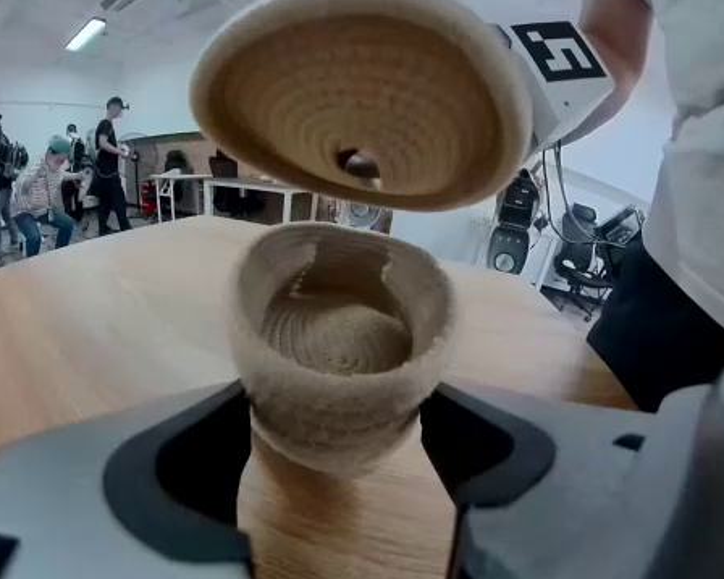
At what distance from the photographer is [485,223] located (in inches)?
99.54

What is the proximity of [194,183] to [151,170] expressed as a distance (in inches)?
43.24

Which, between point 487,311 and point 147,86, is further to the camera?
point 147,86

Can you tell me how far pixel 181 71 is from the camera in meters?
2.250

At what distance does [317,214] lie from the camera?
2978 mm

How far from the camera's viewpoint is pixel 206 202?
95.01 inches

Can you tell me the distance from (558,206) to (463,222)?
1.205 m

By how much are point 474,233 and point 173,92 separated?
4817 millimetres

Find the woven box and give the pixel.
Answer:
(341,340)

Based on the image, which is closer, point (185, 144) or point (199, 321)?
point (199, 321)

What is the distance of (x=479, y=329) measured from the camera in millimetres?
280

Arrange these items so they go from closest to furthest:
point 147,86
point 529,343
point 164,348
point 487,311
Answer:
point 164,348 < point 529,343 < point 487,311 < point 147,86

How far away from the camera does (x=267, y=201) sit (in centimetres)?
298.5

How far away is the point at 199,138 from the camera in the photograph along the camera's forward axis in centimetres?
277.3

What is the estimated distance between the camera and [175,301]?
0.211 meters

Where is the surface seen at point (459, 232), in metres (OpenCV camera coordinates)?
(1.104, -0.625, 2.629)

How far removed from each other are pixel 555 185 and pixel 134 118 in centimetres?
648.6

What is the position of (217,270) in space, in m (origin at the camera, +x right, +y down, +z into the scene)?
(-0.192, -0.022, 0.291)
